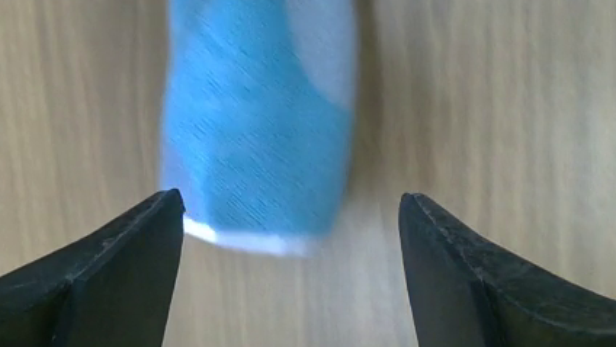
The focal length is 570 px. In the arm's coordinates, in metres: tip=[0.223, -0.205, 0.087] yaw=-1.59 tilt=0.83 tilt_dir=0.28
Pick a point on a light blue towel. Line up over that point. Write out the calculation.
Light blue towel: at (257, 116)
Where the gripper would land: (320, 183)
Gap right in the image: about -0.016 m
Gap up in the image: about 0.021 m
Image right, in the arm's axes = (cos(yaw), sin(yaw)) = (cos(-1.59), sin(-1.59)) = (-0.019, -1.000)
Image up, in the arm's axes = (-sin(yaw), cos(yaw)) = (1.000, -0.019)
Move = gap right * image right + gap up * image up = -0.016 * (-0.019, -1.000) + 0.021 * (1.000, -0.019) = (0.021, 0.016) m
Target = tip + move = (0.223, -0.205) + (0.021, 0.016) = (0.244, -0.189) m
Length of the move = sqrt(0.021^2 + 0.016^2) = 0.026 m
Already lined up (within 0.02 m)? 0.026 >= 0.02, so no
